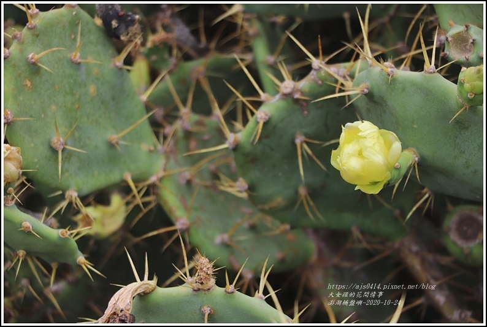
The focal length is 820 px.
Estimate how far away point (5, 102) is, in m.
0.64
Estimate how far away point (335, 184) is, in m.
0.71
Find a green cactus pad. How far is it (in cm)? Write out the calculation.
Location: (75, 107)
Edges: (37, 15), (108, 184)
Apparent size = sqrt((108 - 37)**2 + (184 - 15)**2) = 183 px
Physical size ~ 15.5 cm
Distance = focal length * physical size / apparent size = 820 * 15.5 / 183 = 69.5 cm
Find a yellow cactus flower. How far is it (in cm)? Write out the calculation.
Location: (366, 156)
Edges: (361, 121), (371, 193)
Apparent size = sqrt((371 - 361)**2 + (193 - 121)**2) = 73 px
Physical size ~ 5.0 cm
Distance = focal length * physical size / apparent size = 820 * 5.0 / 73 = 56.2 cm
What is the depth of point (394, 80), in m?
0.60
